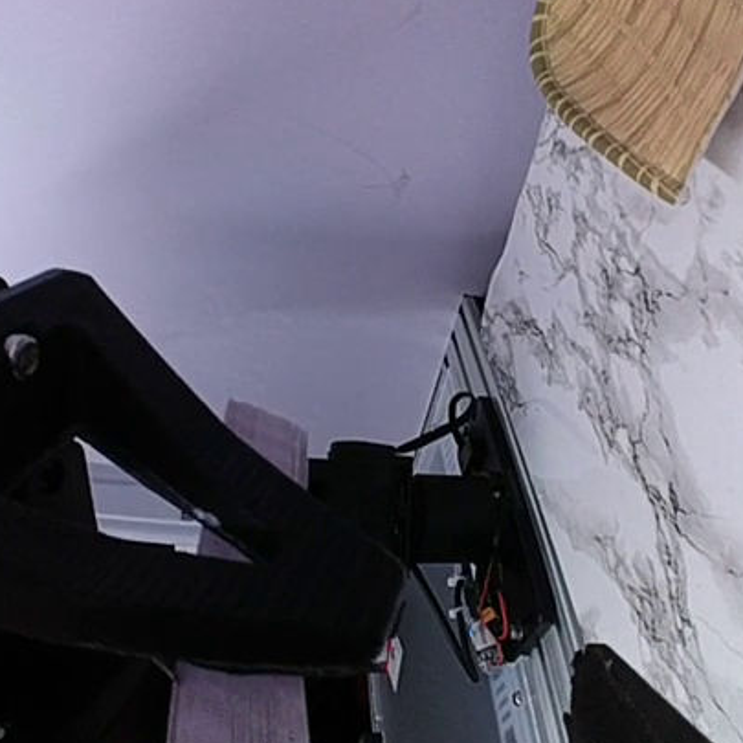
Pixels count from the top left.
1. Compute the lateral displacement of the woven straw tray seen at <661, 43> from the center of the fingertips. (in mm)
140 right
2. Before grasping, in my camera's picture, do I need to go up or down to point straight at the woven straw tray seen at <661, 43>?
up
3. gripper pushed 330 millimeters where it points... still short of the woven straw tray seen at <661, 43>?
no
